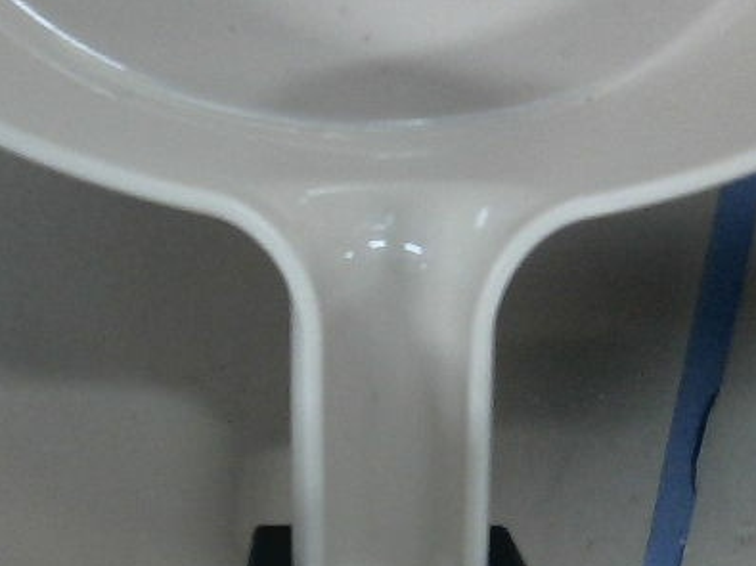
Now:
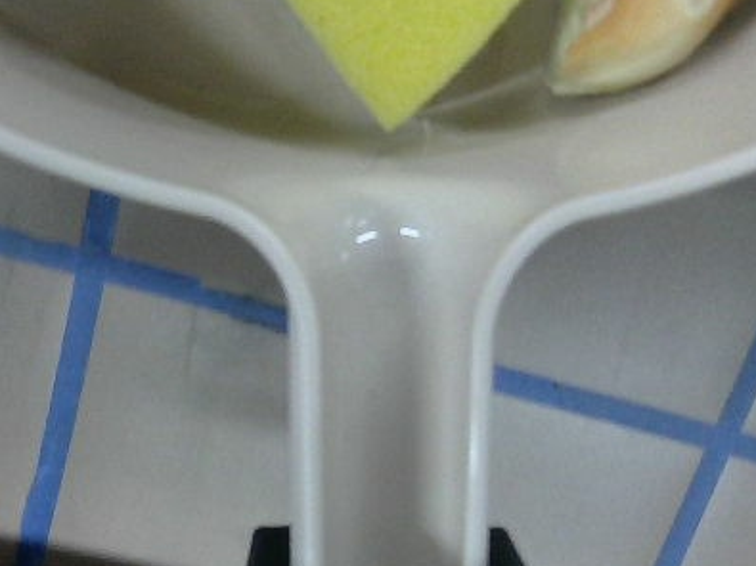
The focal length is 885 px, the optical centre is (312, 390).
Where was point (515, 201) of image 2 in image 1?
moved
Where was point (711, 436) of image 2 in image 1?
out of view
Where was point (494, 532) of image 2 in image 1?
on the gripper
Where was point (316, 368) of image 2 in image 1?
moved
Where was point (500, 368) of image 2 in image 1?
out of view
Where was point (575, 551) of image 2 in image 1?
out of view
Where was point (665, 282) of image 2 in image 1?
out of view
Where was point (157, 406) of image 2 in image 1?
out of view
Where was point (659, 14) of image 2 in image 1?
out of view
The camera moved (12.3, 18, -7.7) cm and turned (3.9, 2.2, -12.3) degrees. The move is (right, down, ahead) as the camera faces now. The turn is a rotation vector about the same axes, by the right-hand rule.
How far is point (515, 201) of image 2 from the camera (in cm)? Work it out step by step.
Same point in image 1: it moved, so can't triangulate
Estimated depth ~ 14.4 cm
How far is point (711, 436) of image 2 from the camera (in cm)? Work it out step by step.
Same point in image 1: out of view, so can't triangulate
Estimated depth ~ 32.6 cm
